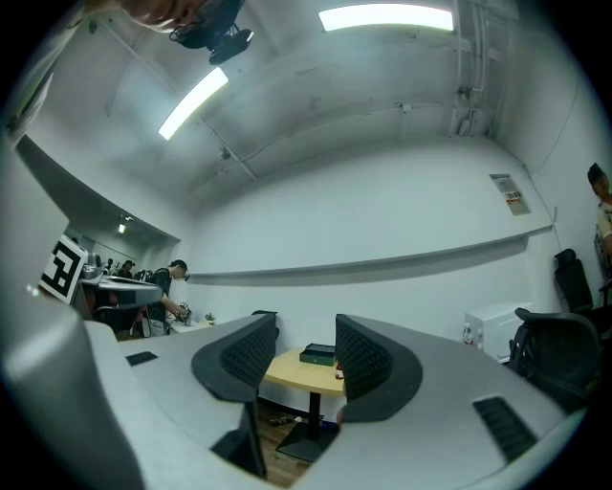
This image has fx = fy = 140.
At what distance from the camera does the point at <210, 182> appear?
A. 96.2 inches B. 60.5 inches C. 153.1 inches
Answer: A. 96.2 inches
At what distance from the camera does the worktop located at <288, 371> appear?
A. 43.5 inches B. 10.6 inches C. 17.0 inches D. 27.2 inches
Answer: D. 27.2 inches
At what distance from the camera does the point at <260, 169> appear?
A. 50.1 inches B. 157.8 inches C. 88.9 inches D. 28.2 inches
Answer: C. 88.9 inches
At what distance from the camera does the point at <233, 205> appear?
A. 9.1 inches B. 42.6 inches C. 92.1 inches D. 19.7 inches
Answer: C. 92.1 inches
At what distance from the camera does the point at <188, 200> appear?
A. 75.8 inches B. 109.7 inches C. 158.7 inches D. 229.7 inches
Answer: B. 109.7 inches
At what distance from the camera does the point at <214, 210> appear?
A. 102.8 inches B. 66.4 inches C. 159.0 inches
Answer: A. 102.8 inches
